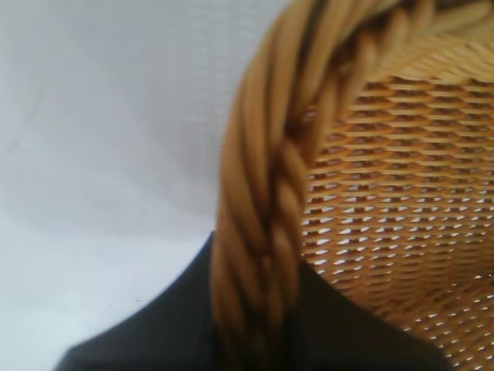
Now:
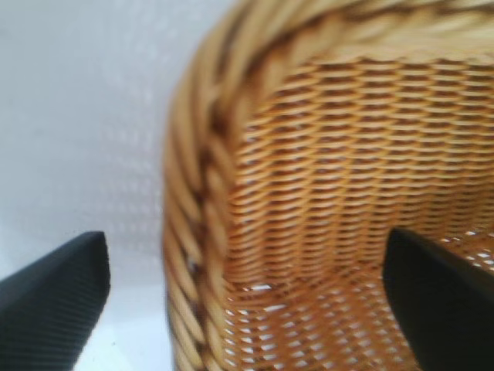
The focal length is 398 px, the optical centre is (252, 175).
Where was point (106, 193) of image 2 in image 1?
[202, 158]
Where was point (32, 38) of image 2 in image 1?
[219, 33]
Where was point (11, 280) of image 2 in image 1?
on the gripper
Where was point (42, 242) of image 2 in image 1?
[141, 174]
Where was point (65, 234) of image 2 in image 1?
[159, 176]
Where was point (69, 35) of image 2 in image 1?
[240, 40]
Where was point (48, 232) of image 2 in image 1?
[150, 169]
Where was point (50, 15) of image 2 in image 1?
[236, 24]
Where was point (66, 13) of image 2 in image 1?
[246, 27]
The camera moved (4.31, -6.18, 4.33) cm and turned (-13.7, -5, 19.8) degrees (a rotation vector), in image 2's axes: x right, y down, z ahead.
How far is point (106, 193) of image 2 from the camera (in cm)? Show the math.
Match in image 1: (202, 158)
Lens distortion: small
With the camera's turn undone = (202, 158) rotated by (13.7, 5, -19.8) degrees = (216, 75)
Parallax in y = 75 - 193 = -118 px
Pixels from centre = 75 - 175 = -100 px
Depth = (focal length · move down - pixels from centre · move ahead) / parallax = (398 · (-6.18) - (-100) · 4.33) / (-118) = (-2459.64 - (-433)) / (-118) = -2026.64 / (-118) = 17.2 cm
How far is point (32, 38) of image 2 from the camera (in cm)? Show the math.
Match in image 1: (219, 33)
Lens distortion: small
With the camera's turn undone = (219, 33) rotated by (13.7, 5, -19.8) degrees = (183, -66)
Parallax in x = 183 - 32 = 151 px
Pixels from centre = 183 - 252 = -69 px
Depth = (focal length · move right - pixels from centre · move ahead) / parallax = (398 · 4.31 - (-69) · 4.33) / 151 = (1715.38 - (-298.77)) / 151 = 2014.15 / 151 = 13.3 cm
